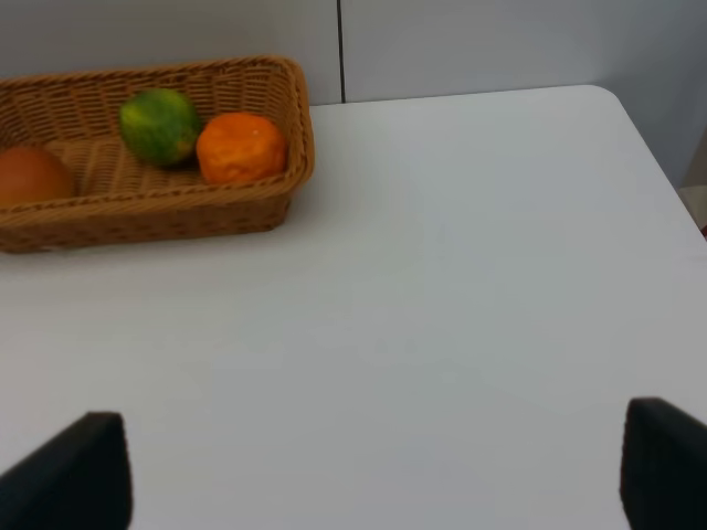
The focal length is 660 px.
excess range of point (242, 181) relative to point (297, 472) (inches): 5
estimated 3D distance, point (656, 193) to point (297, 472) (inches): 14
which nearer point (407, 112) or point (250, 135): point (250, 135)
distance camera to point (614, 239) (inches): 20
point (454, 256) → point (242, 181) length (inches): 7
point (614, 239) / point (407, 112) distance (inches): 9
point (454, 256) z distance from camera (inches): 20
